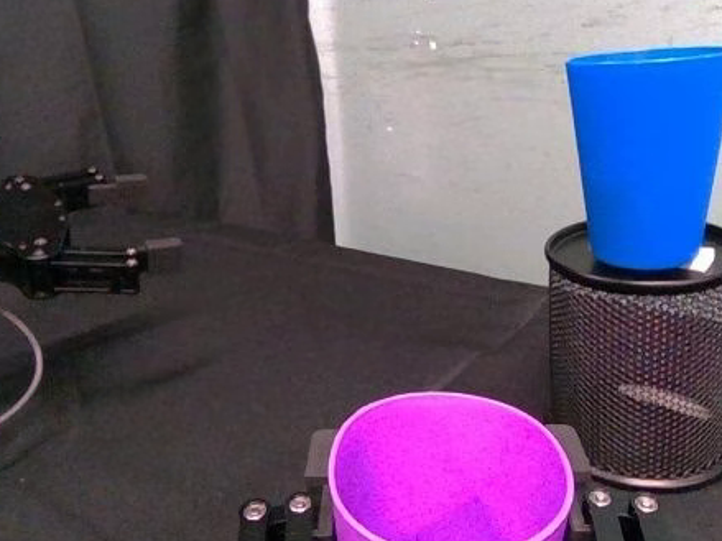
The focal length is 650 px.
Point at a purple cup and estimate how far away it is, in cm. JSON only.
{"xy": [453, 487], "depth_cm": 16.6}
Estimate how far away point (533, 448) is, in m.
0.154
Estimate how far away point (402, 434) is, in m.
0.163
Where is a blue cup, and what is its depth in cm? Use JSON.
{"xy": [647, 106], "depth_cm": 22.5}
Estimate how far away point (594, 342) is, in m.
0.267
